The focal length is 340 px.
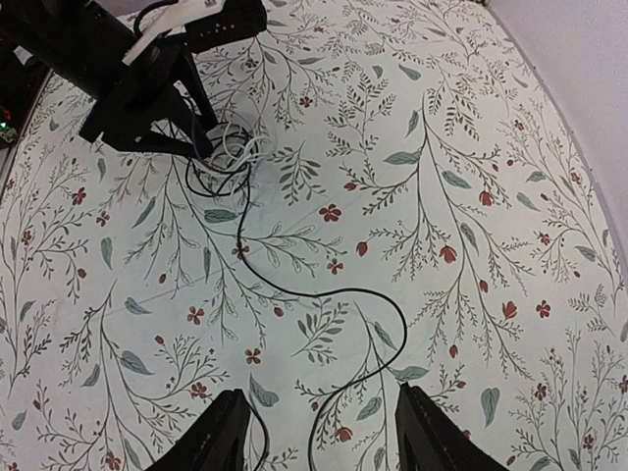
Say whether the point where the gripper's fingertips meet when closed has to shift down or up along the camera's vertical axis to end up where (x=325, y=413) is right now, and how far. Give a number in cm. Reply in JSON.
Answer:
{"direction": "down", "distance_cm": 7.7}

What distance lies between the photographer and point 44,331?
22.5cm

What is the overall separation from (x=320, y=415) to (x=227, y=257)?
0.140m

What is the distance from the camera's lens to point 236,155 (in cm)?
29.6

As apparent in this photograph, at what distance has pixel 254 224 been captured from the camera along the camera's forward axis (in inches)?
10.66

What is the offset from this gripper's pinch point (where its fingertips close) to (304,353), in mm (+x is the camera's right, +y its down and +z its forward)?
(-9, 35, 140)

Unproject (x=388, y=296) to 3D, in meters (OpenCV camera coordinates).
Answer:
(0.056, 0.049, 0.251)

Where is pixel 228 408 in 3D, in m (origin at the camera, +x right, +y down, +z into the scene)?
(-0.025, 0.050, 0.083)

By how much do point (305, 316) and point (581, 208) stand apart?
1.048ft

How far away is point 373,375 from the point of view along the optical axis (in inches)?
8.97

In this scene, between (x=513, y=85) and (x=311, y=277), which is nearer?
(x=311, y=277)

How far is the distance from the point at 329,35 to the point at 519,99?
255mm

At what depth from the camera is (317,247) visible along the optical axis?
0.265 m

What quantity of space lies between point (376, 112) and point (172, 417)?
0.331 meters

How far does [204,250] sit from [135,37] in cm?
17.3

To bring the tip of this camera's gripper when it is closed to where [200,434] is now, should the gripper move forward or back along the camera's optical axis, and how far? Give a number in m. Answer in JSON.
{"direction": "back", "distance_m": 0.026}

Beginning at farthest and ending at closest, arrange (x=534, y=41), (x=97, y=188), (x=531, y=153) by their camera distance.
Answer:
1. (x=534, y=41)
2. (x=531, y=153)
3. (x=97, y=188)

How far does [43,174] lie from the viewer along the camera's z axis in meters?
0.286

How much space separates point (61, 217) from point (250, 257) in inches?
8.09

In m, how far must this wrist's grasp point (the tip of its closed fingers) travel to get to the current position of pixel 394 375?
0.156

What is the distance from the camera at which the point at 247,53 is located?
1.163 ft

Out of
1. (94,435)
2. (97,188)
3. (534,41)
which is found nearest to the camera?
(94,435)

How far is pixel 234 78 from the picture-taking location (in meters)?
0.337

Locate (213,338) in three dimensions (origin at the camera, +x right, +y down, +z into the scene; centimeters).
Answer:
(-7.6, 7.8, 23.5)

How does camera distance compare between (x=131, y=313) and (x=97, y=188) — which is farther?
(x=97, y=188)

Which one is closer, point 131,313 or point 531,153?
point 131,313

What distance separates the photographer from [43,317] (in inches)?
9.03
